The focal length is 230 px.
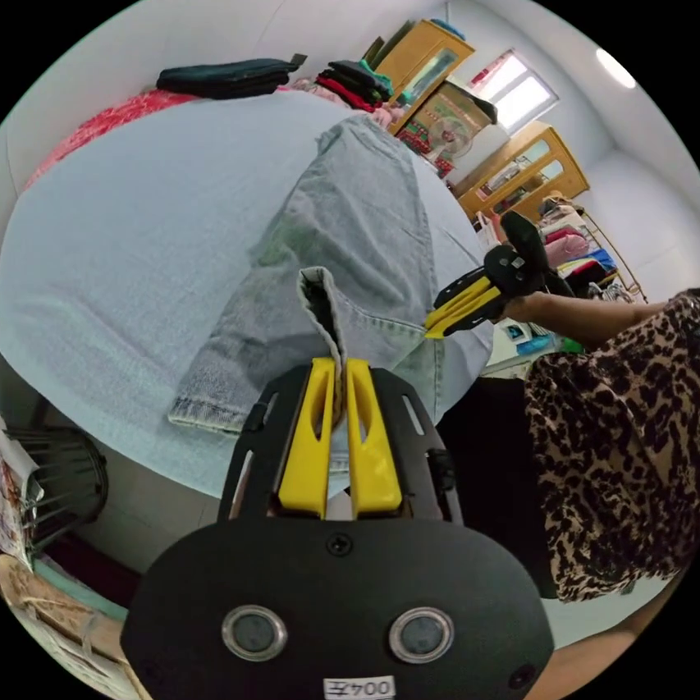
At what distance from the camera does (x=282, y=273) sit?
0.27 metres

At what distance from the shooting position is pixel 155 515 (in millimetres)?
602

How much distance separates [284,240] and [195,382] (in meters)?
0.21

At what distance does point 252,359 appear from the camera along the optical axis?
23.5 centimetres

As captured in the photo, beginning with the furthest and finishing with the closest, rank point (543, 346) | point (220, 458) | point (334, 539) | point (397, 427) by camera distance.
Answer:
point (543, 346) → point (220, 458) → point (397, 427) → point (334, 539)

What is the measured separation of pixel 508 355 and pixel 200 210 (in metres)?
1.86

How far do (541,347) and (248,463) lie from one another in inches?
72.90

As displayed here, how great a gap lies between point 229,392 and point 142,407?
91 millimetres

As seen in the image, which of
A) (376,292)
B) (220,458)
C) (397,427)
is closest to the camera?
(397,427)

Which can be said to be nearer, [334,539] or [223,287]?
[334,539]

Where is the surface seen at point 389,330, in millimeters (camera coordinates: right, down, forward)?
(53, -27, 307)

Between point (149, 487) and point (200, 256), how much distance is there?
1.05 metres

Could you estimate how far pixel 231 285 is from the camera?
0.24m

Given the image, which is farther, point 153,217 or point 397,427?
point 153,217

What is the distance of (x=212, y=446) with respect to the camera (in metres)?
0.18

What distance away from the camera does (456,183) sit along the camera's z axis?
2.59m

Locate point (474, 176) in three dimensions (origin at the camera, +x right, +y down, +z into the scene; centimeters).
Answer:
(165.8, -230.9, 232.3)

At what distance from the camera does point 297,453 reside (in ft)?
0.23

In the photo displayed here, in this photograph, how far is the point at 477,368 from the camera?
0.44 meters

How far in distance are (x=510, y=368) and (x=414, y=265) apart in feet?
5.23

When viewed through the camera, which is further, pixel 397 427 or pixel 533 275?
pixel 533 275

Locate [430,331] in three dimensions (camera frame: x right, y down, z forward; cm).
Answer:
(10.6, -2.5, 29.7)

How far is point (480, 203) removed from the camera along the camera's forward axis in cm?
239.8
